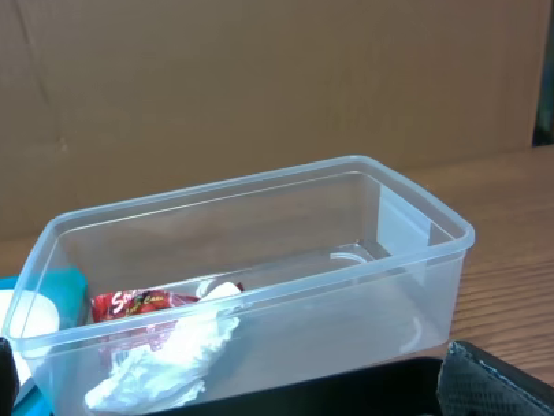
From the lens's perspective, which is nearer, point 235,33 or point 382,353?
point 382,353

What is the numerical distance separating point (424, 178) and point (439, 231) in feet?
0.978

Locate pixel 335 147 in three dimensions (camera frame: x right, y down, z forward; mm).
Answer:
(80, -85, 631)

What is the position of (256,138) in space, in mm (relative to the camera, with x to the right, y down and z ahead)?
(-29, -94, 604)

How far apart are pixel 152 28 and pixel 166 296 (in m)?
0.333

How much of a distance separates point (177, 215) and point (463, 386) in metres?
0.361

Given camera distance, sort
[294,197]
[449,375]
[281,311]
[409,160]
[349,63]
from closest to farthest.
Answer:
[449,375] < [281,311] < [294,197] < [349,63] < [409,160]

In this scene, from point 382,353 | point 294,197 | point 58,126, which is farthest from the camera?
point 58,126

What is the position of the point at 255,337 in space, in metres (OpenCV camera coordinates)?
(-0.015, 0.086, 0.296)

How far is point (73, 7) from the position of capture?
19.27 inches

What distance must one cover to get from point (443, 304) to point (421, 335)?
2.9 centimetres

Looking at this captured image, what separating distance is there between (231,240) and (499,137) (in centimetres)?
44.8

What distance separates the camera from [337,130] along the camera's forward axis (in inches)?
24.44

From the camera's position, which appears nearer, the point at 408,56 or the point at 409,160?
the point at 408,56

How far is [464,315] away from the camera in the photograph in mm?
382

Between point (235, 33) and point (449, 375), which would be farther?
point (235, 33)

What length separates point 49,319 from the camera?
31.4 centimetres

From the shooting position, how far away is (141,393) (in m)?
0.294

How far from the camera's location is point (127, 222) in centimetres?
41.3

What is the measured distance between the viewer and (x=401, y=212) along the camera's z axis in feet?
1.319

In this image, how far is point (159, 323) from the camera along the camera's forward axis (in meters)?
0.264

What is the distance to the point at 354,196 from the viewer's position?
459 mm

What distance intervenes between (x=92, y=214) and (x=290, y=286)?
22.1 centimetres
